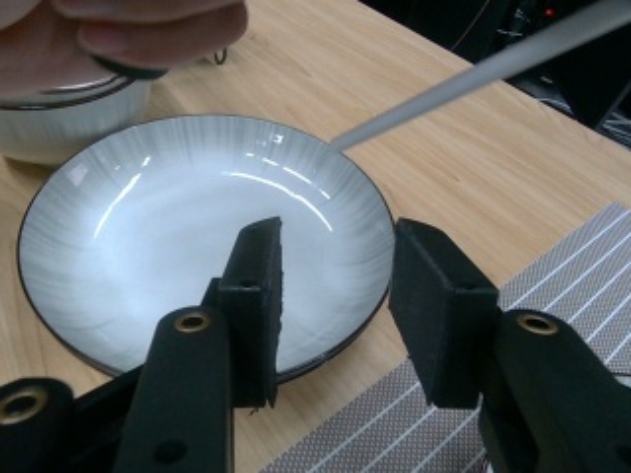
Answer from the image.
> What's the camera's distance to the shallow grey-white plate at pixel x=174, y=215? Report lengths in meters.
approx. 0.245m
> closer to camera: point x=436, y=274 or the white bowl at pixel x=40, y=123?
point x=436, y=274
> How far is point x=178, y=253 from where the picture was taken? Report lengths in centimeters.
approx. 23.0cm
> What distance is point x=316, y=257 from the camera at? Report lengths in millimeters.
approx. 237mm
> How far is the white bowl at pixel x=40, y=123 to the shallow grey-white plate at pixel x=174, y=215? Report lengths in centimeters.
approx. 8.3cm
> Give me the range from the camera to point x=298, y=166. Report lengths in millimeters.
approx. 270mm
